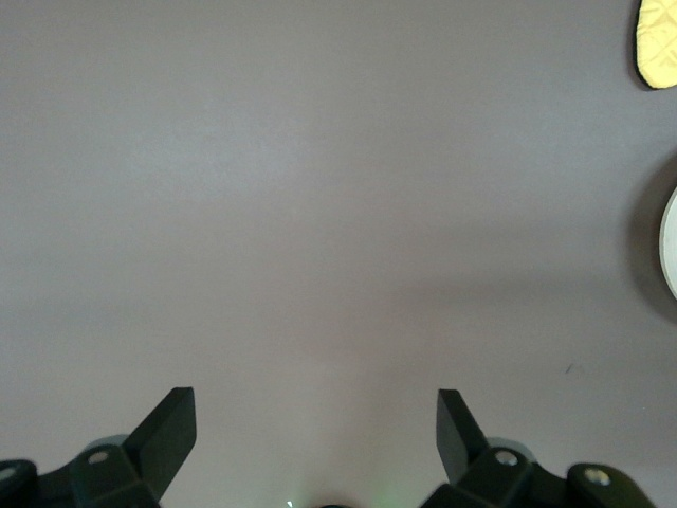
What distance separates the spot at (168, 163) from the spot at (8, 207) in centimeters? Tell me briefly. Somewhere around 27.1 cm.
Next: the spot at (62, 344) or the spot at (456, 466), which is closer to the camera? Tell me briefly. The spot at (456, 466) sits closer.
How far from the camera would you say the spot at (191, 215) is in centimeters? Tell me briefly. Roughly 62.8 cm from the viewpoint.
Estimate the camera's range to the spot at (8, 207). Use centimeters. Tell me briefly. Close to 63.9 cm.
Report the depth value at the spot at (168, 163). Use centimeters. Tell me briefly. Estimated at 61.5 cm.
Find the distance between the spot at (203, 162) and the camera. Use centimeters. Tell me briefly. Maybe 61.2 cm.
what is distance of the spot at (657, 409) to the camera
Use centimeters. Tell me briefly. It's 65.1 cm away.
